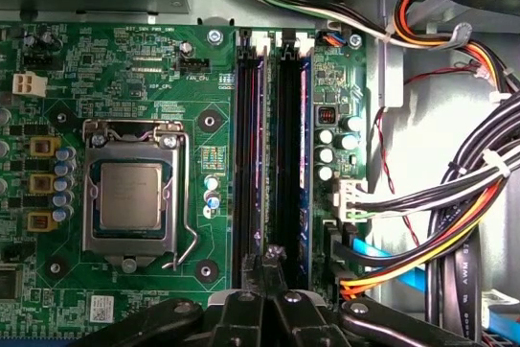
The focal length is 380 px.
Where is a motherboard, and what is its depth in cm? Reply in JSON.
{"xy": [116, 162], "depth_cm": 18.7}
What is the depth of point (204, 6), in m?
0.208
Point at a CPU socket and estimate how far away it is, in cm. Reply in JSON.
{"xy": [137, 159], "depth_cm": 18.8}
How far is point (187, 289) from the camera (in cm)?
18.9
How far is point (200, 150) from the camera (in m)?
0.193
